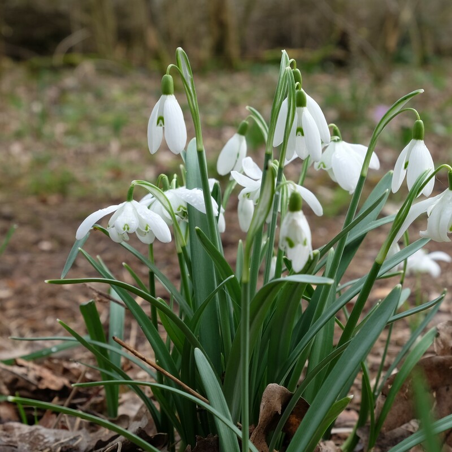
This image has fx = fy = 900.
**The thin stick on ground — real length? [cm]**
6

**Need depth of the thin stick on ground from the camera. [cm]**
46

